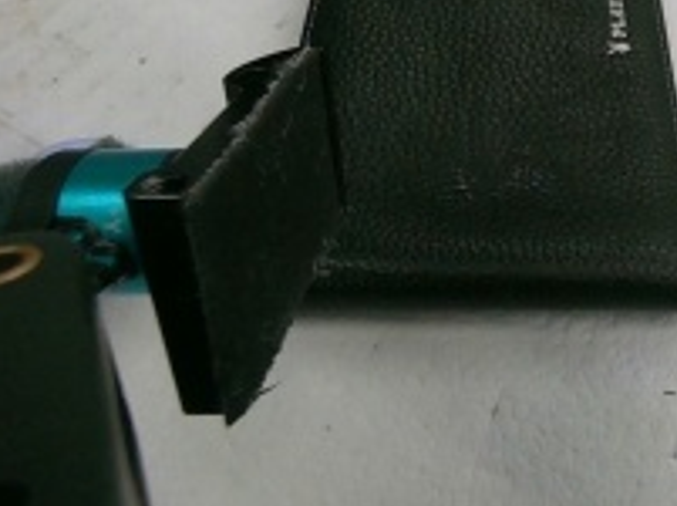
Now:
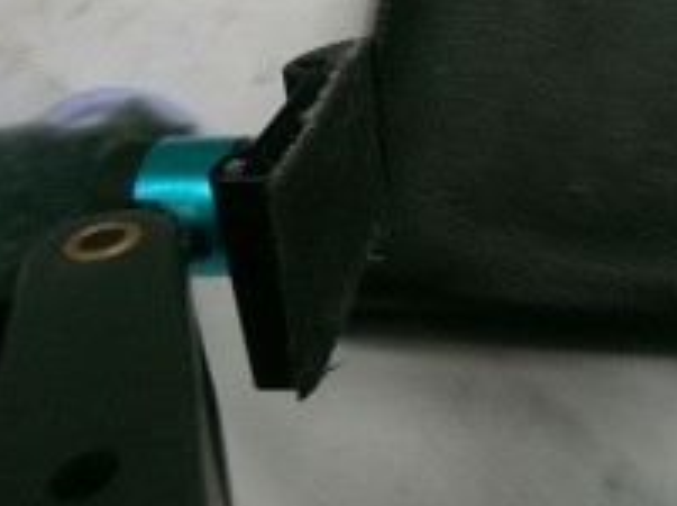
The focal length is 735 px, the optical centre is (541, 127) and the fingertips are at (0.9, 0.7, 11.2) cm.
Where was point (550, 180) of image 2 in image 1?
[438, 182]
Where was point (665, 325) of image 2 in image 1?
[531, 282]
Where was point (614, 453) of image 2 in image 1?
[498, 389]
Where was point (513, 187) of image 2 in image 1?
[409, 188]
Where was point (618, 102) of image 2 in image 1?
[490, 121]
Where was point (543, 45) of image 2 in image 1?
[431, 81]
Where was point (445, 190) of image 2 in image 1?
[357, 194]
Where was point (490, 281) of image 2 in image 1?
[392, 259]
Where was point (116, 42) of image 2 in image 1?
[84, 105]
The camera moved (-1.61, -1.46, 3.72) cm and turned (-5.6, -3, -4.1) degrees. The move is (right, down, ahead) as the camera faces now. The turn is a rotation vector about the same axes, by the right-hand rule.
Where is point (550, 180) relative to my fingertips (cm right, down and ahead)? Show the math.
Match in image 1: (438, 182)
Lens distortion: small
With the camera's turn undone = (438, 182) rotated by (5.6, 3, 4.1) degrees = (476, 104)
Parallax in y = 104 - 180 = -76 px
Pixels from centre = 104 - 127 = -23 px
Depth = (focal length * move down - pixels from centre * move ahead) / parallax = (735 * (-1.46) - (-23) * 3.72) / (-76) = (-1073.1 - (-85.56)) / (-76) = -987.54 / (-76) = 13.0 cm
Right of the camera = (x - centre x) * depth / focal length = (550 - 541) * 13.0 / 735 = 0.2 cm
Down from the camera = (y - centre y) * depth / focal length = (180 - 127) * 13.0 / 735 = 0.9 cm
From the fingertips = (right, down, depth) - fingertips = (0.2, 0.9, 13.0) - (0.9, 0.7, 11.2) = (-0.7, 0.2, 1.8) cm
Between the fingers? no
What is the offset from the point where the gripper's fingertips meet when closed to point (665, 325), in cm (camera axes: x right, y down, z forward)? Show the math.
Match in image 1: (531, 282)
Lens distortion: small
With the camera's turn undone = (531, 282) rotated by (5.6, 3, 4.1) degrees = (561, 209)
Parallax in y = 209 - 325 = -116 px
Pixels from centre = 209 - 127 = 82 px
Depth = (focal length * move down - pixels from centre * move ahead) / parallax = (735 * (-1.46) - 82 * 3.72) / (-116) = (-1073.1 - 305.04) / (-116) = -1378.14 / (-116) = 11.9 cm
Right of the camera = (x - centre x) * depth / focal length = (665 - 541) * 11.9 / 735 = 2.0 cm
Down from the camera = (y - centre y) * depth / focal length = (325 - 127) * 11.9 / 735 = 3.2 cm
From the fingertips = (right, down, depth) - fingertips = (2.0, 3.2, 11.9) - (0.9, 0.7, 11.2) = (1.1, 2.5, 0.7) cm
Between the fingers? no
